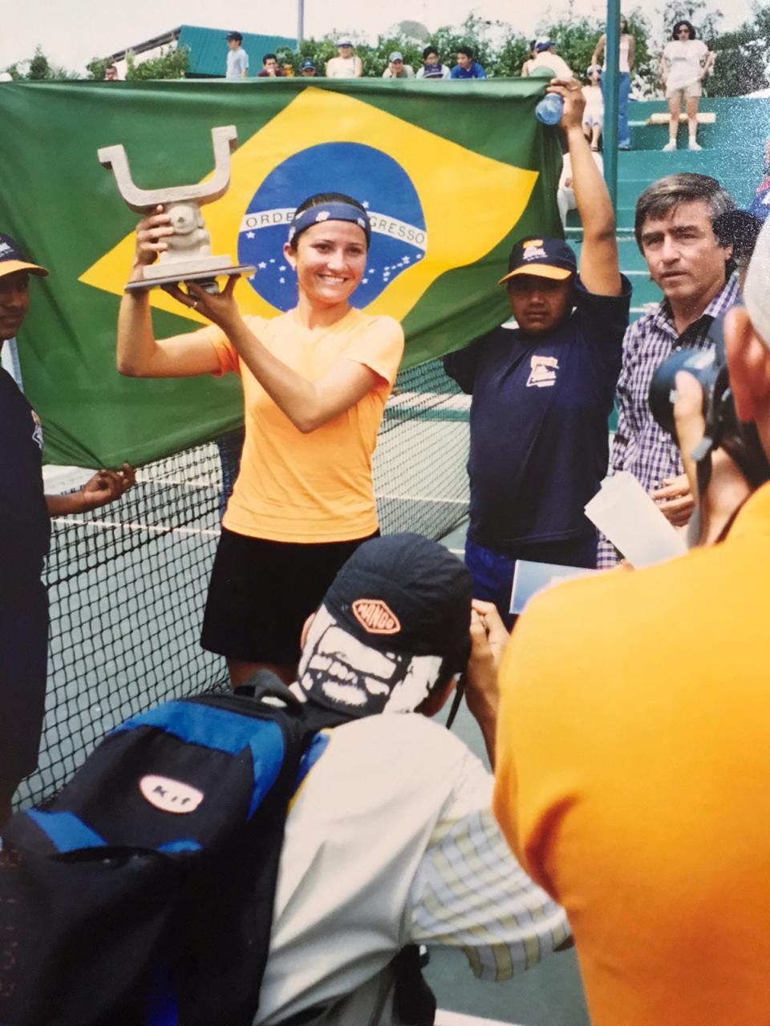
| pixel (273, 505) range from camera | 338 cm |
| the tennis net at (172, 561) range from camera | 434 cm |
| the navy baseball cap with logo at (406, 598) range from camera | 252 cm |
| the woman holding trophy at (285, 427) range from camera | 332 cm |
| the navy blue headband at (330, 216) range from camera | 330 cm |
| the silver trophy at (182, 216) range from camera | 298 cm |
